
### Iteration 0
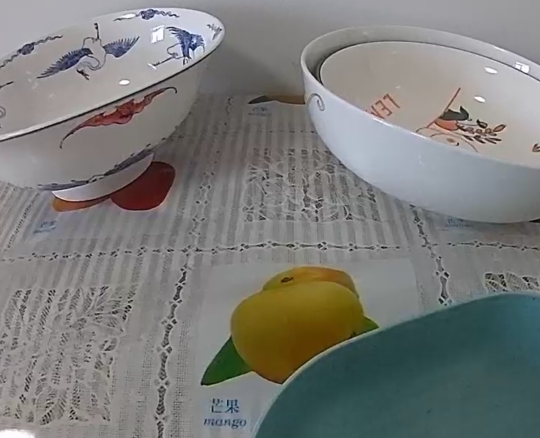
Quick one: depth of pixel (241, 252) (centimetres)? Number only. 22.8

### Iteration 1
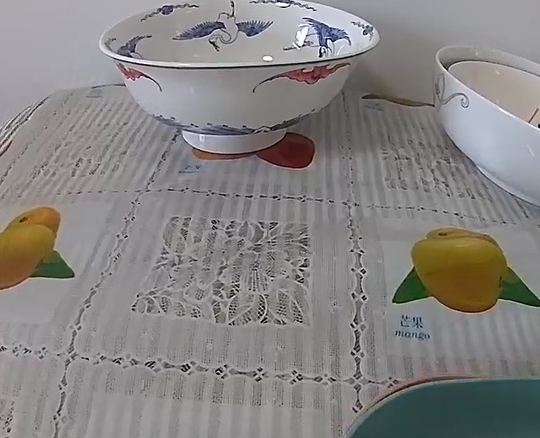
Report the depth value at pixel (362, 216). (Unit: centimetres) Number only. 25.4

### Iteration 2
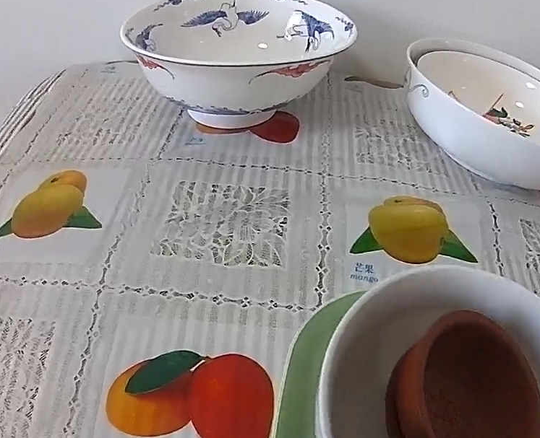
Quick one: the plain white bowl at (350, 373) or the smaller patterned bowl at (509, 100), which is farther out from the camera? smaller patterned bowl
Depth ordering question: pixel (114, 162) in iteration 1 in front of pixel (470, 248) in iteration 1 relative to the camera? No
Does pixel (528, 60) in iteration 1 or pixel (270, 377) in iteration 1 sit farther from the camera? pixel (528, 60) in iteration 1
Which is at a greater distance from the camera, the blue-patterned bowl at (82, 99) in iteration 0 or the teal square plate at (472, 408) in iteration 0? blue-patterned bowl
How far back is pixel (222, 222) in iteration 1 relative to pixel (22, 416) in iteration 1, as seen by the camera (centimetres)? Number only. 9.1
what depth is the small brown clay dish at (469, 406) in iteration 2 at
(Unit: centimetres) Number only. 13.9
